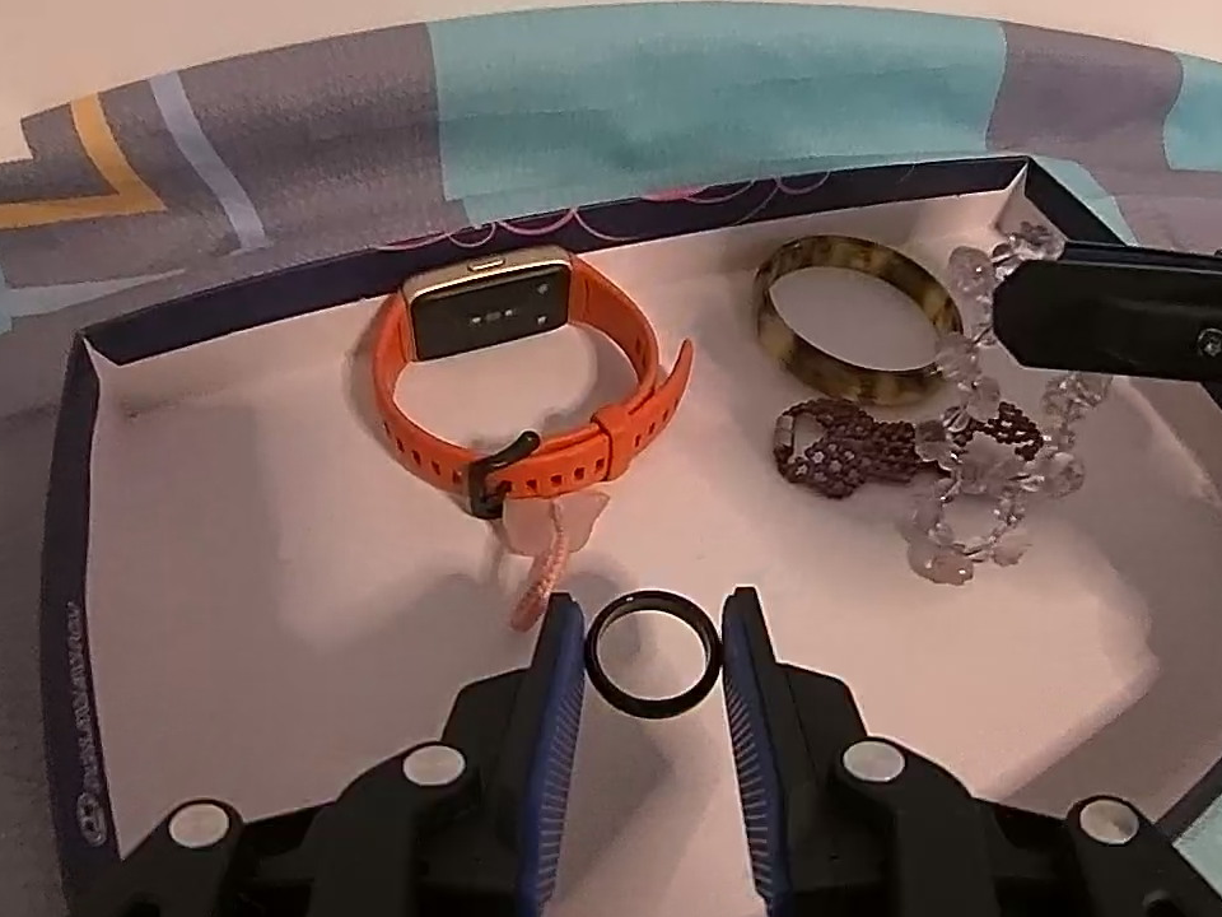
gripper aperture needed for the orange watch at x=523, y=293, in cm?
6.7
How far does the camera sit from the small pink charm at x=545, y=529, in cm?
16.0
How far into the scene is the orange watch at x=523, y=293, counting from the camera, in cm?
18.7
